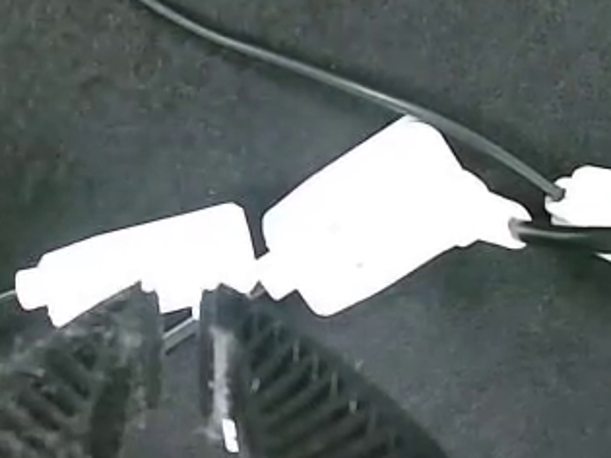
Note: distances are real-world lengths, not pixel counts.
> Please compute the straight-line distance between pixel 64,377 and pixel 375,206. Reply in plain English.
approx 0.115 metres
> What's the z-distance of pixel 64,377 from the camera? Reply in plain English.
Approximately 0.111 metres.
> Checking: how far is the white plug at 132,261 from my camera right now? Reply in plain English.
I'd estimate 0.202 metres.
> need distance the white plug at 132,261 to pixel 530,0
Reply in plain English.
They're about 0.117 metres apart.
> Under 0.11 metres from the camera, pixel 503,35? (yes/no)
no
